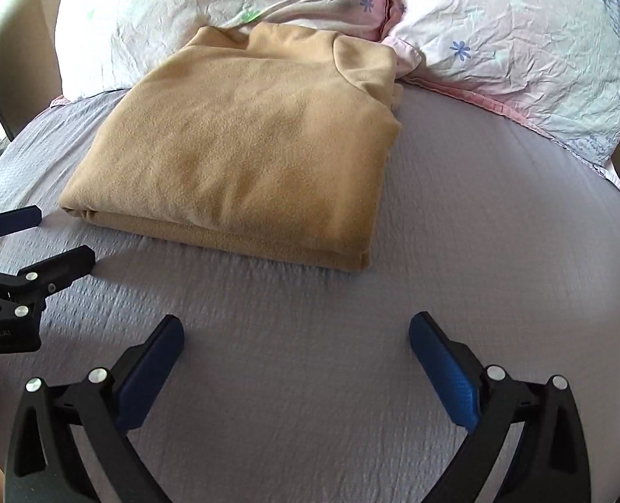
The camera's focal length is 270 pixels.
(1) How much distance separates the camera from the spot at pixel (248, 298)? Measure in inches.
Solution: 4.6 inches
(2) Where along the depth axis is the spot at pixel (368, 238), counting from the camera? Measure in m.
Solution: 0.098 metres
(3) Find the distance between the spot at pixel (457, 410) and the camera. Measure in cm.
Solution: 6.5 centimetres
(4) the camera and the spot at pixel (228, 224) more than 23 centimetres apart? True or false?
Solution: false
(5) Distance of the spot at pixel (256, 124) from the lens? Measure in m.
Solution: 0.124 metres
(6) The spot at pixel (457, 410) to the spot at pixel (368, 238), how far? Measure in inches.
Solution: 2.7 inches
